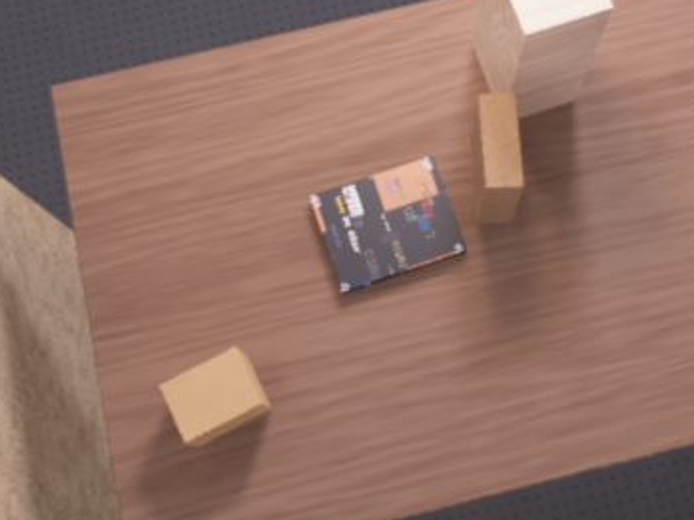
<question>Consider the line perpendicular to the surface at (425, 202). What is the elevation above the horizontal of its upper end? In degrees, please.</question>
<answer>90 degrees</answer>
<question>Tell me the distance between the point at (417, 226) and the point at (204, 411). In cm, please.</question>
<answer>30.6 cm</answer>
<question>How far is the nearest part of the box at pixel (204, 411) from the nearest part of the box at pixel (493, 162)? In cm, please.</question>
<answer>29.6 cm</answer>
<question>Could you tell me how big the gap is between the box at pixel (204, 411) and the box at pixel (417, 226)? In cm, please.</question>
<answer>12.5 cm</answer>
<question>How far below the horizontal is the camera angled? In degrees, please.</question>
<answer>77 degrees</answer>
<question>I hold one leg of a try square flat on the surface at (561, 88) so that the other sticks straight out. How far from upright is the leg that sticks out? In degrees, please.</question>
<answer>90 degrees</answer>
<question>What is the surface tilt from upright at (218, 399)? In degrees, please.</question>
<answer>90 degrees</answer>
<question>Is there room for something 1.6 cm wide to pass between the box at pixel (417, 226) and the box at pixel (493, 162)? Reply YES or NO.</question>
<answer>YES</answer>
